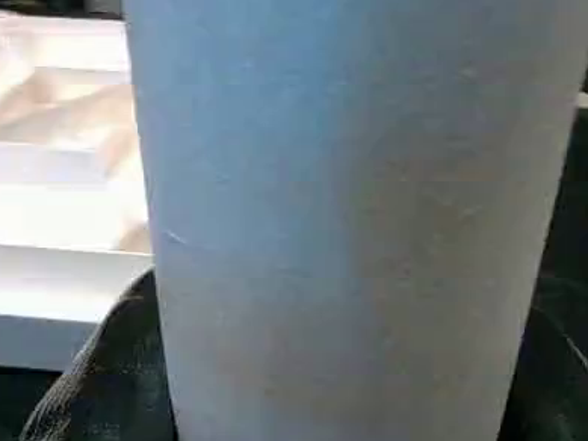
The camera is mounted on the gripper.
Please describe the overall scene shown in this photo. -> A broad, pale object with a plain surface fills the middle of the view, with a bluish tint on part of it and a greyer tone elsewhere. Dark, scuffed shapes appear near the lower left and right edges. Brightly lit white and pale surfaces are visible in the background on the left.
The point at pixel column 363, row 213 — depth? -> 0.050 metres
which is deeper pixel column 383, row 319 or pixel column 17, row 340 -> pixel column 17, row 340
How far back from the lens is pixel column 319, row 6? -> 0.044 metres
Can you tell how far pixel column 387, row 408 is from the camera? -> 0.059 metres
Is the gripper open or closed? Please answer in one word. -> Open
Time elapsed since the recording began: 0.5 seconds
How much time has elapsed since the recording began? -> The elapsed time since the recording began is 0.5 seconds.
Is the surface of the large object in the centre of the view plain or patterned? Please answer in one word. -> Plain
